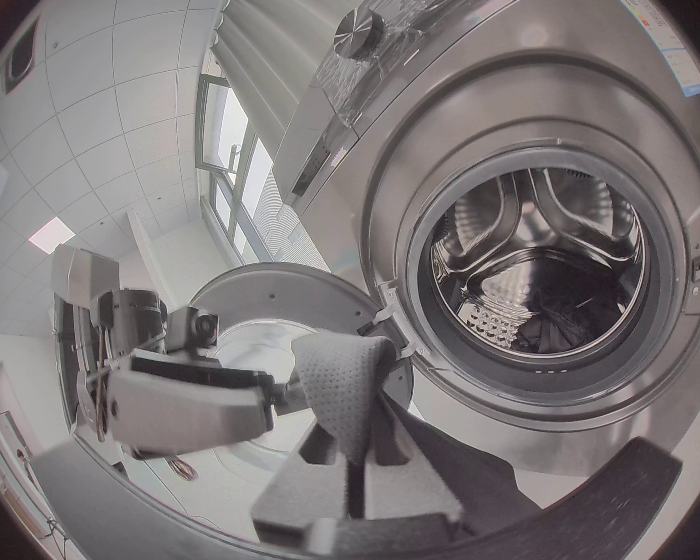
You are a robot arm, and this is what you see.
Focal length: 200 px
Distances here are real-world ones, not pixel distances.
(1) how far is it the point at <404, 203> to the point at <404, 369>
Solution: 24.9cm.
(2) From the camera's point of view, how much farther is the point at <199, 158> than the point at <404, 203>?
Solution: 178.7cm.
(3) Quick one: the point at <223, 208> or the point at <404, 369>, which is farther out from the camera?
Solution: The point at <223, 208>.
(4) Camera-to-point at <340, 117> range?
Solution: 19.2cm.
(5) camera to the point at <185, 271> distance pls
Solution: 282.4cm.
(6) If I'm looking through this camera, how far away is the point at <313, 190>?
Solution: 29.5cm.
(7) Can you estimate how far the point at <340, 117> is from the point at <199, 158>?
Solution: 298.4cm.
